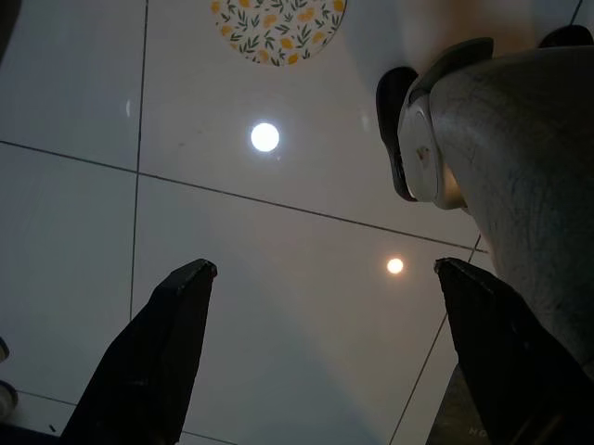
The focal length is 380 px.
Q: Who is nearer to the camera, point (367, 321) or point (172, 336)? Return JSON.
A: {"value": "point (172, 336)"}
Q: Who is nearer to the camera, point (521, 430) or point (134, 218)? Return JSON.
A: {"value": "point (521, 430)"}
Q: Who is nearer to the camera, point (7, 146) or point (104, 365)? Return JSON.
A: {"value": "point (104, 365)"}
